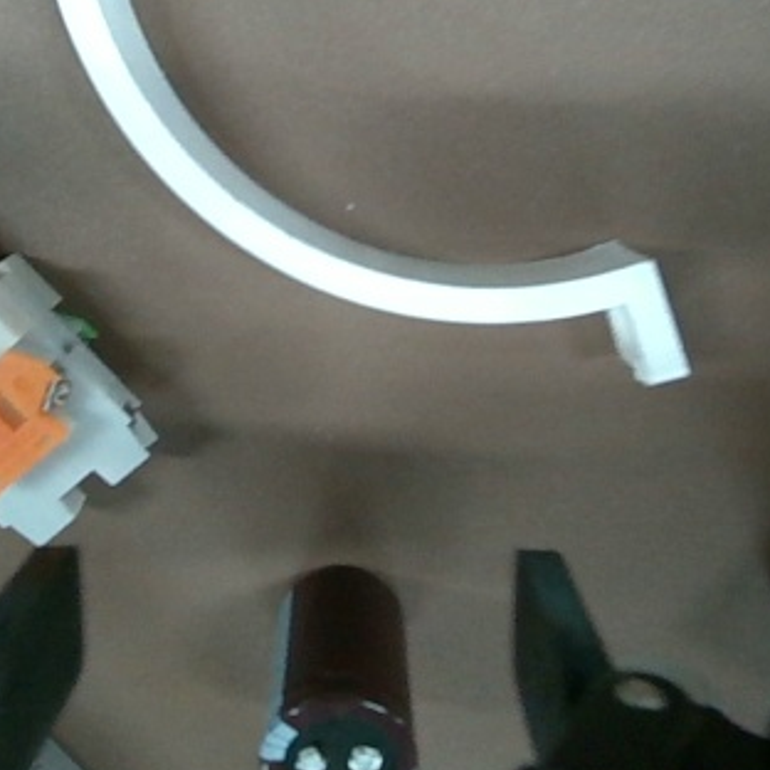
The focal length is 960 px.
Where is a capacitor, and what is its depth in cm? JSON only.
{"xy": [346, 692], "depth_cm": 18.0}
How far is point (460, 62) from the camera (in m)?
0.20
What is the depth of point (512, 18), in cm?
19.3
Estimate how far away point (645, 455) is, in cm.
21.5
